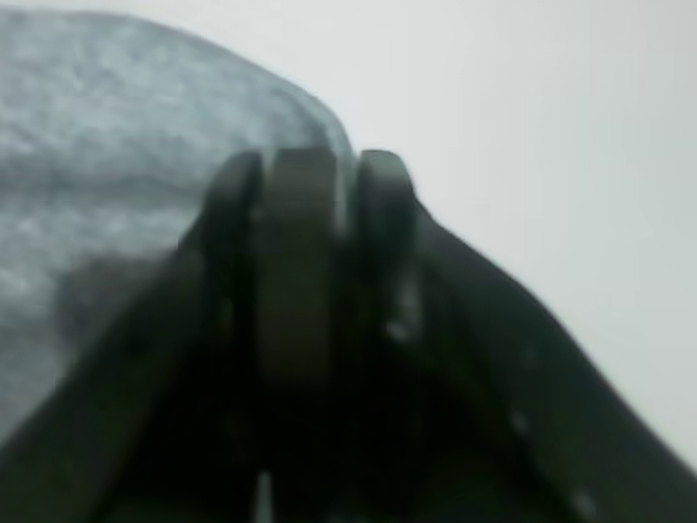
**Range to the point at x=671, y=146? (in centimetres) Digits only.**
18.7

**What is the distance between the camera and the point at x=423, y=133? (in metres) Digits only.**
0.182

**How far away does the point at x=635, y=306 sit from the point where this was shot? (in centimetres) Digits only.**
18.8

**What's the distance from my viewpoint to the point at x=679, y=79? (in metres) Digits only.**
0.187

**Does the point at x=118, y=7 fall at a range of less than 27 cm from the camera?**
Yes

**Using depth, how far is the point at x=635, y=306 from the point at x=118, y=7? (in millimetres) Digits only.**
122

